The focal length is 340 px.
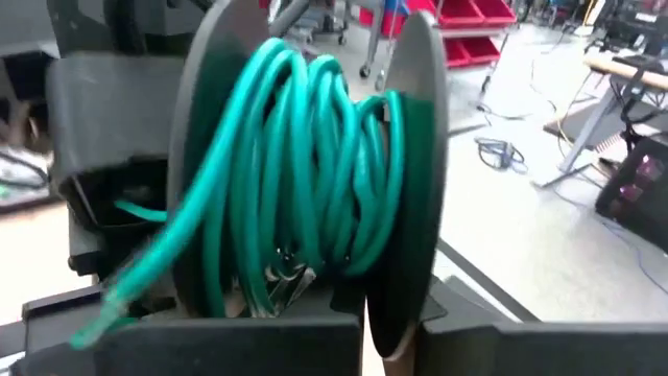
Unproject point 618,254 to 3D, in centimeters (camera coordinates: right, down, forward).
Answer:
(144.0, 32.6, 169.9)

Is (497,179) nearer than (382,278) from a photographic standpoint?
No

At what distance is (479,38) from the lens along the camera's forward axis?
10.345 feet

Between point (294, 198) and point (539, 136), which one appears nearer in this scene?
point (294, 198)

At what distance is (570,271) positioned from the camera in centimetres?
156.4

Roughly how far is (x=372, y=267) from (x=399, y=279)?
13 millimetres

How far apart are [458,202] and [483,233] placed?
0.829ft

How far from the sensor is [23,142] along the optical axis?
0.557 feet

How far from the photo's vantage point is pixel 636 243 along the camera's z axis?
1.776 metres

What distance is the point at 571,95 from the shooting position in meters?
3.625

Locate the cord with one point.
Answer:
[303, 179]

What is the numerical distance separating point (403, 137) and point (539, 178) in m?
2.498

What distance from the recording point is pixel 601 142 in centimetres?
240.8

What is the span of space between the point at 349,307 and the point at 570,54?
634.8 cm

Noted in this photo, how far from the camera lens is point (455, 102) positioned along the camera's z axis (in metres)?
3.119

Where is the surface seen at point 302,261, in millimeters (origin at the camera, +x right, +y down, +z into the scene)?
(-8, 18, 84)

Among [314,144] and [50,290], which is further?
[50,290]

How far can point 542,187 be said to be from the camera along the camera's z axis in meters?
2.125
